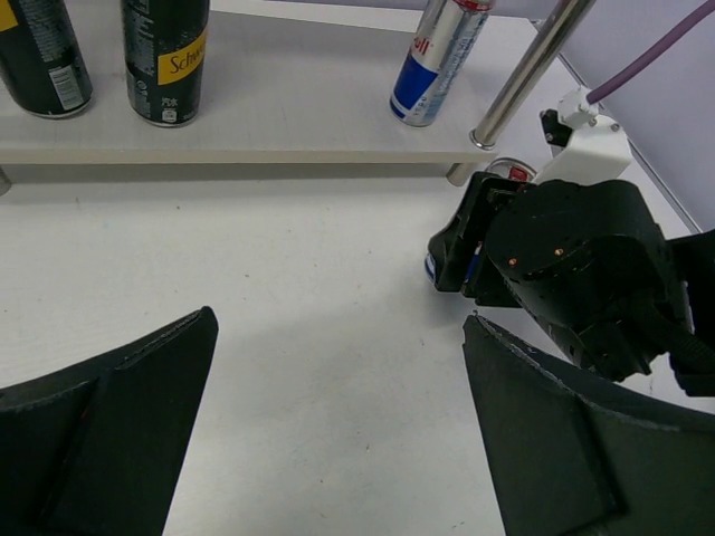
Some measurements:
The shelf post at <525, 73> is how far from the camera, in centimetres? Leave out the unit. 39.4
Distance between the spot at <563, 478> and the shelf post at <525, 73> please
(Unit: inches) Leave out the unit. 15.8
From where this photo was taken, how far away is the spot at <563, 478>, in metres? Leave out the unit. 0.079
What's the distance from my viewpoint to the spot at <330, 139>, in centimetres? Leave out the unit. 41.3
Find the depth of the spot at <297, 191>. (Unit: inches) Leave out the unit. 18.0
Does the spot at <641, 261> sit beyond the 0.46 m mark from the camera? No.
